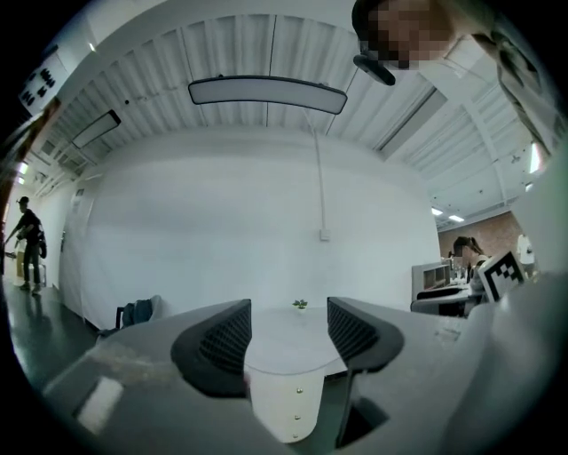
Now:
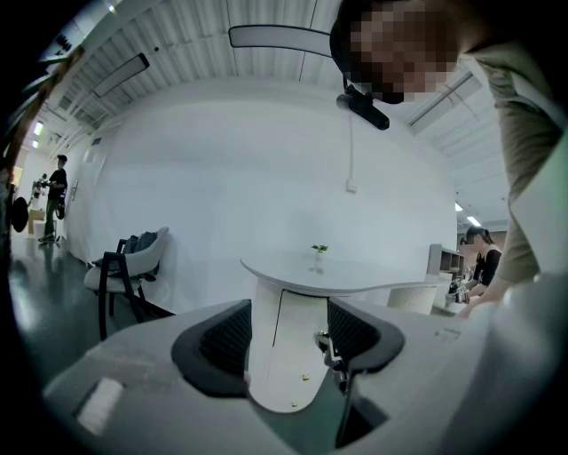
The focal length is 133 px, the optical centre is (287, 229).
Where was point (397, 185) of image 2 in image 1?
[369, 220]
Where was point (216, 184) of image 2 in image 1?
[197, 251]
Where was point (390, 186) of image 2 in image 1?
[363, 223]
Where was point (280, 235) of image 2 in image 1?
[262, 293]
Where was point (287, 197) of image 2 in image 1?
[265, 257]
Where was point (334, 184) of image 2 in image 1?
[307, 236]
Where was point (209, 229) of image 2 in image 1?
[197, 294]
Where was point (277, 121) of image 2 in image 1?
[247, 178]
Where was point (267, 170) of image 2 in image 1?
[242, 232]
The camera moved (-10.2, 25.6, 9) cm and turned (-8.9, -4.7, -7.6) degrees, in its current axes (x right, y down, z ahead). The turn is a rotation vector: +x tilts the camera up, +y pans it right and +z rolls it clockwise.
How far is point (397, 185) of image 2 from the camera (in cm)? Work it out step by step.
Same point in image 1: (369, 220)
Lens distortion: too large to triangulate
Depth by eye ~ 100.3 cm
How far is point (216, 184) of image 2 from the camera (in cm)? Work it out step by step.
Same point in image 1: (197, 251)
Lens distortion: too large to triangulate
Depth by eye ~ 86.1 cm
